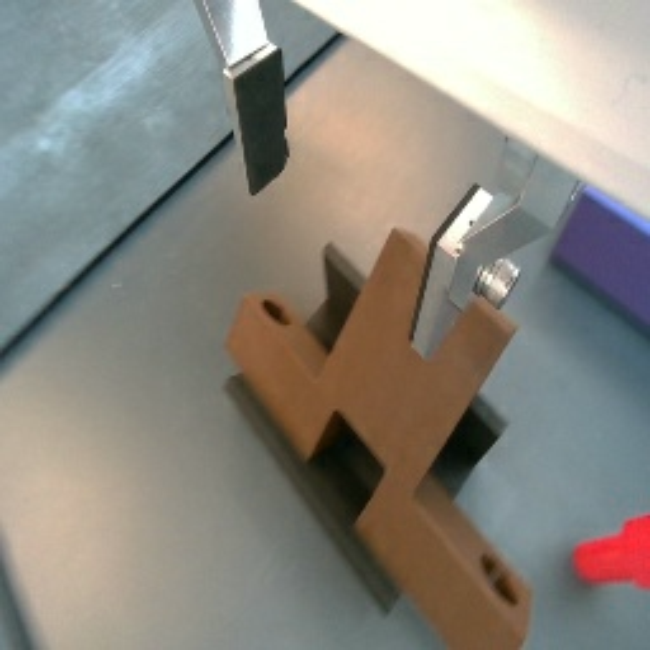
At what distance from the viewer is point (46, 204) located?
0.922 feet

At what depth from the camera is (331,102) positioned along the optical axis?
1.124 feet

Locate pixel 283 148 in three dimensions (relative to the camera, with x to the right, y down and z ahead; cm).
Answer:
(-1.4, -5.4, 16.3)

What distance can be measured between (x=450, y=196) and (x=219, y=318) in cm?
18.4

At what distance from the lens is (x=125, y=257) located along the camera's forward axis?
0.304 metres

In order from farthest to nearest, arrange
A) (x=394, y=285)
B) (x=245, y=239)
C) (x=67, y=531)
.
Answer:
(x=245, y=239) → (x=67, y=531) → (x=394, y=285)

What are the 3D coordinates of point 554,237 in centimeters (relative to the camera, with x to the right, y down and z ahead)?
(16.8, -4.6, 27.9)

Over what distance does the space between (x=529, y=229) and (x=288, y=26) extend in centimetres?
31.6

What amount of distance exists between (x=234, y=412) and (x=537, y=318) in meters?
0.202

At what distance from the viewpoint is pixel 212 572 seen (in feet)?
0.727

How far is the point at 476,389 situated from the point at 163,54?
29.3 cm

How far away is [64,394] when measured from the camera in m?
0.268

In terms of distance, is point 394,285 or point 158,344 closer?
point 394,285

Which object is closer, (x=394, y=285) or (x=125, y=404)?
(x=394, y=285)

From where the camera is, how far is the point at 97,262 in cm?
30.5

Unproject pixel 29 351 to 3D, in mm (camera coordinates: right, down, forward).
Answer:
(-208, 15, 282)

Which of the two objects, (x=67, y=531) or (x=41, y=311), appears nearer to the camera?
(x=67, y=531)

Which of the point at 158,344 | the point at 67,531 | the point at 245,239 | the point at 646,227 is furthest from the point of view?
the point at 245,239

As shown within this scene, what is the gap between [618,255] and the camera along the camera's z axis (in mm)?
233

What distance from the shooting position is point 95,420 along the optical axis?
0.852 ft

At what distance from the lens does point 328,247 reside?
0.232m

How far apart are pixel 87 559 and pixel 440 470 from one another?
0.209m

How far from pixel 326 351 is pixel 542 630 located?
0.160 meters
